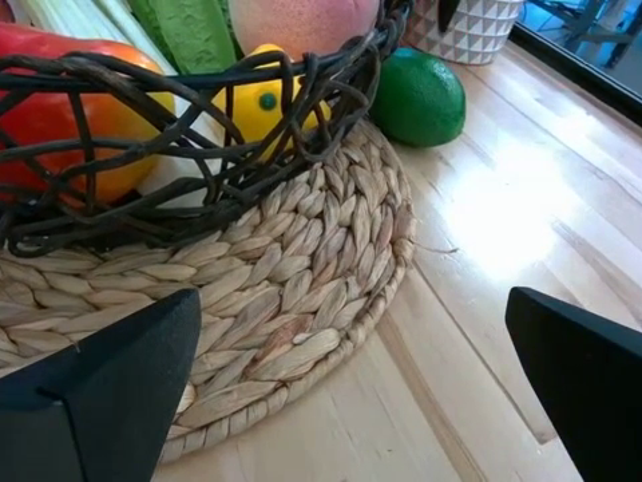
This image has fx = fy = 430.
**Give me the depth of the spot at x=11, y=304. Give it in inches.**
Somewhere near 6.9 inches.

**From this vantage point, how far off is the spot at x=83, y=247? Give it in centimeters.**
Looks like 19.3 centimeters.

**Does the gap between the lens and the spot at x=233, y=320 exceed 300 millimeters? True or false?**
False.

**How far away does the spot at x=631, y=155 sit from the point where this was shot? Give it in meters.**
About 0.390 meters.

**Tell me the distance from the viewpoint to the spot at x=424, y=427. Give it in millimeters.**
The camera is 184 millimeters from the spot at x=424, y=427.

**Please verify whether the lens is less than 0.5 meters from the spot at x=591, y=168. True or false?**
True.

